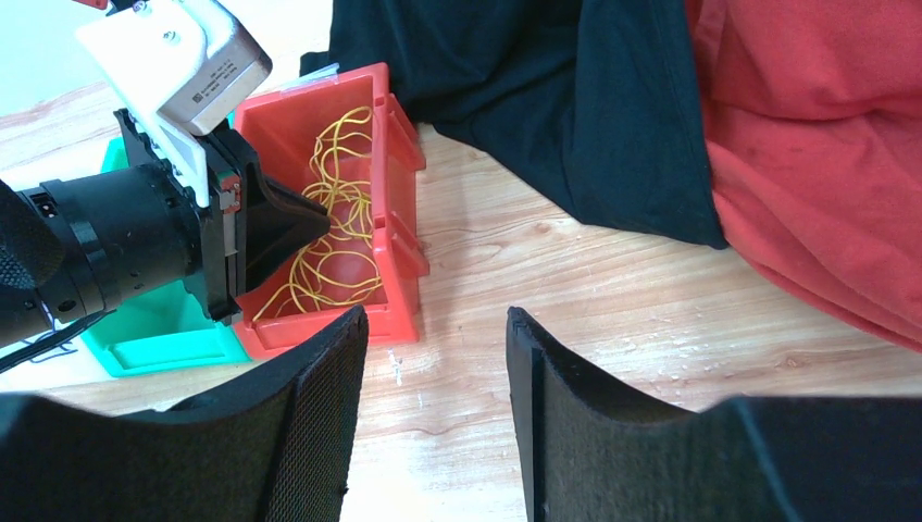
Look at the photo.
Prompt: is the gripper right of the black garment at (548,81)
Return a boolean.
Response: false

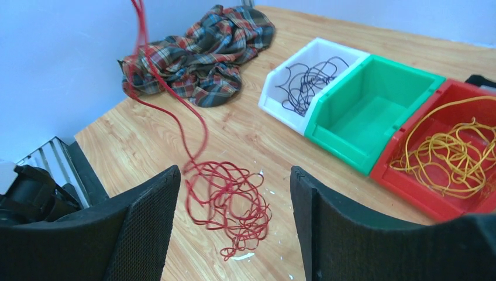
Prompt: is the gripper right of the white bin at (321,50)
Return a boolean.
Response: false

